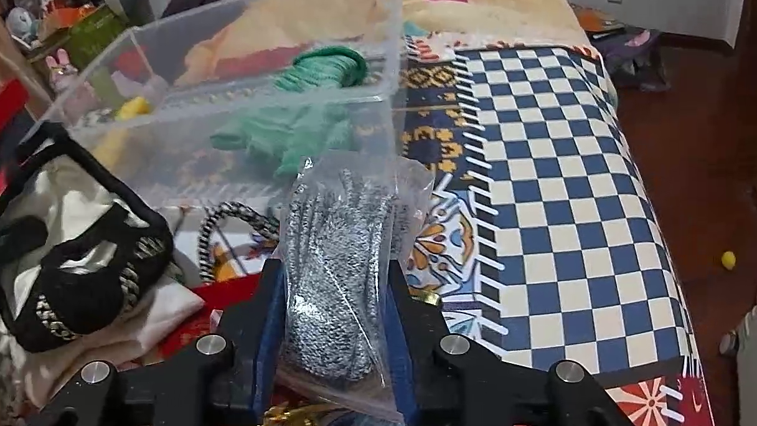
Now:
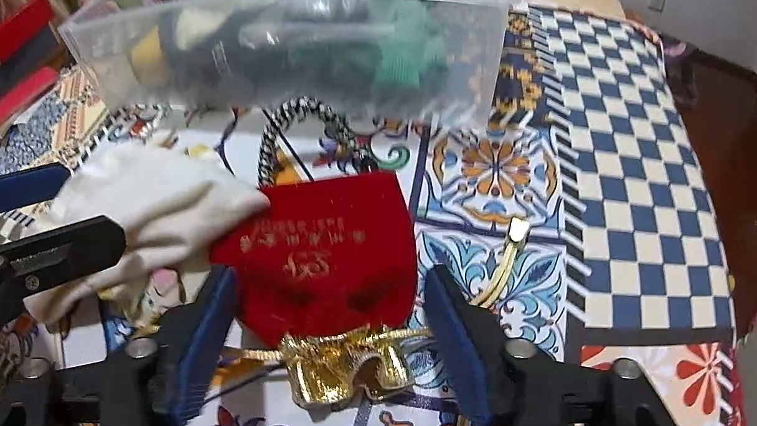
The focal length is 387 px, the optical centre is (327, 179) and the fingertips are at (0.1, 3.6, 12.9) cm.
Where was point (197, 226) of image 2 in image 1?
[148, 328]
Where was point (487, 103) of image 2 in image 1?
[395, 179]
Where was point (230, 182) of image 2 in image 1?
[169, 287]
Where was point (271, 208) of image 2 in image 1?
[206, 307]
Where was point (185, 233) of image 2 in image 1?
[139, 335]
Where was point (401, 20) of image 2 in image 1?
[304, 116]
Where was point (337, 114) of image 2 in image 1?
[258, 212]
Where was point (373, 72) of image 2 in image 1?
[281, 172]
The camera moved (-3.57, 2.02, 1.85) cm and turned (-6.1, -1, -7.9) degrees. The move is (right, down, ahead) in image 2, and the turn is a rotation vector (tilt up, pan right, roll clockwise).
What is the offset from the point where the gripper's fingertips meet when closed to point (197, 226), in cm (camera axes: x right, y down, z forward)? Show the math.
Match in image 1: (148, 328)
Lens distortion: too large to triangulate
Depth by eye ~ 12.8 cm
Right of the camera ~ -4.5 cm
Down from the camera ~ 1.6 cm
Offset = (right, down, depth) - fingertips = (-4.5, 1.6, 12.8) - (0.1, 3.6, 12.9) = (-4.6, -2.0, -0.1) cm
Would the fingertips close on that exact spot? no
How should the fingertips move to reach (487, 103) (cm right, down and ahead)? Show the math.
Match in image 1: (395, 179)
Lens distortion: too large to triangulate
Depth by eye ~ 15.9 cm
Right of the camera ~ 7.1 cm
Down from the camera ~ -3.4 cm
Offset = (right, down, depth) - fingertips = (7.1, -3.4, 15.9) - (0.1, 3.6, 12.9) = (7.0, -7.0, 3.0) cm
Would the fingertips close on that exact spot? no
